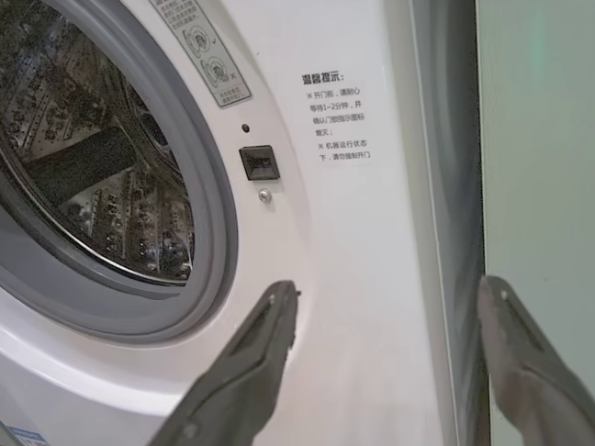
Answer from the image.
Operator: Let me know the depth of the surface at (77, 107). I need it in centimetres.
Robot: 67.4 centimetres or so.
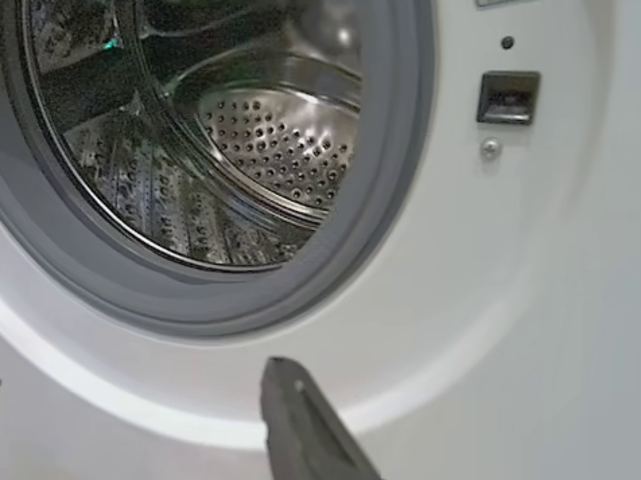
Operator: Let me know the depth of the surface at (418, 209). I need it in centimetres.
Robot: 35.7 centimetres or so.
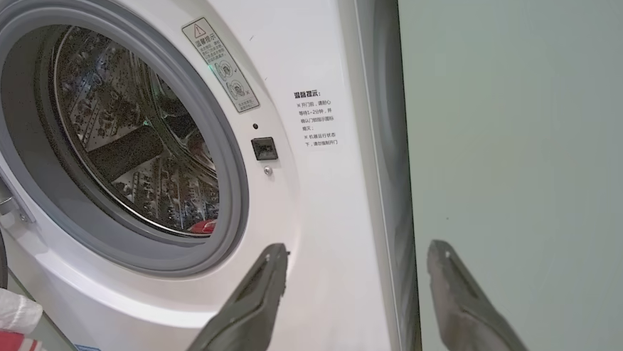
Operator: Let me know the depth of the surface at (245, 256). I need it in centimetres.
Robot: 43.3 centimetres or so.
